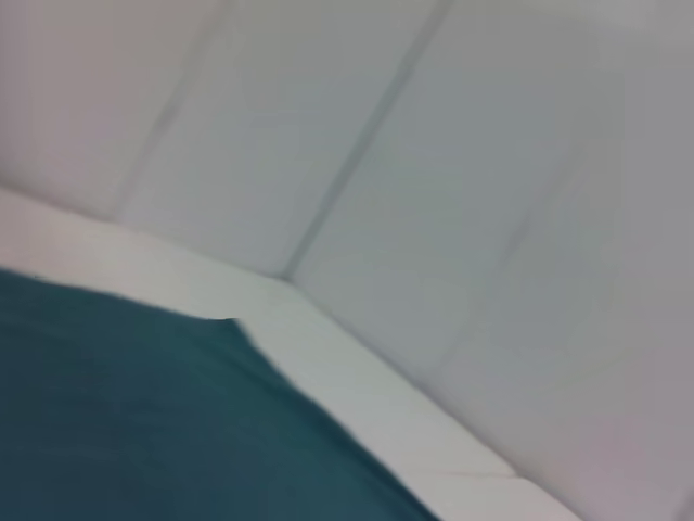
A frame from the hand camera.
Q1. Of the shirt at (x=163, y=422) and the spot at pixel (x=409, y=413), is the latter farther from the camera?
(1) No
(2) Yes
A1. 2

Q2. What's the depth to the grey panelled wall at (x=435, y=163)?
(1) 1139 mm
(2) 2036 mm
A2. 1

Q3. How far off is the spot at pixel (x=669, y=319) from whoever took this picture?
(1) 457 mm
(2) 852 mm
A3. 2

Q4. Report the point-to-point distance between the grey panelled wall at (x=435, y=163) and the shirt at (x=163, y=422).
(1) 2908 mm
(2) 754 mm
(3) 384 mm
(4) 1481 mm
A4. 2

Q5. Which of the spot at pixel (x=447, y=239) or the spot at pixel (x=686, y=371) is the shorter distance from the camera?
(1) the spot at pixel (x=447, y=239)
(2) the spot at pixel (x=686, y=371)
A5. 2

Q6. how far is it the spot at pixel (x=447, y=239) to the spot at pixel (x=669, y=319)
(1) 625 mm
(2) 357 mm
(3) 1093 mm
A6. 2

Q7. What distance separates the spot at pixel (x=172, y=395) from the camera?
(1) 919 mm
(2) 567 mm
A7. 2

